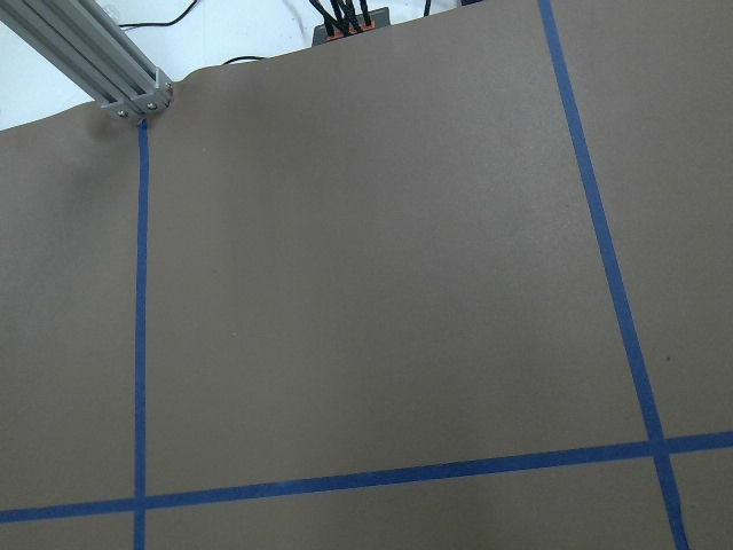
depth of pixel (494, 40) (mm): 471
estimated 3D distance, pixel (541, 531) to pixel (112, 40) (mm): 513
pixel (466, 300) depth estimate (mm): 412
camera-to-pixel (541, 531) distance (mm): 356
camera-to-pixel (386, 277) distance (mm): 432
